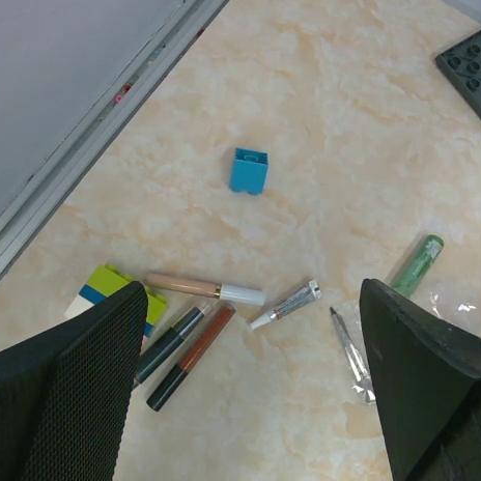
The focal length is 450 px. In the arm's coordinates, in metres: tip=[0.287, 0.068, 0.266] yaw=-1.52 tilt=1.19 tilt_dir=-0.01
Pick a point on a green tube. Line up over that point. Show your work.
Green tube: pixel (421, 260)
Spot straight below the gripper: (211, 345)
Error right in the image ≈ 0.192 m
Error up in the image ≈ 0.077 m
Image right, in the arm's axes = (cos(yaw), sin(yaw)) = (cos(-1.52), sin(-1.52)) = (0.051, -0.999)
Image up, in the arm's axes = (-sin(yaw), cos(yaw)) = (0.999, 0.051)
Move = error right × image right + error up × image up = 0.192 × (0.051, -0.999) + 0.077 × (0.999, 0.051) = (0.087, -0.188) m
Goal = tip + move = (0.287, 0.068) + (0.087, -0.188) = (0.374, -0.120) m
Length of the move = √(0.087² + (-0.188)²) = 0.207 m
Already lined up (within 0.02 m)? 0.207 ≥ 0.02, so no
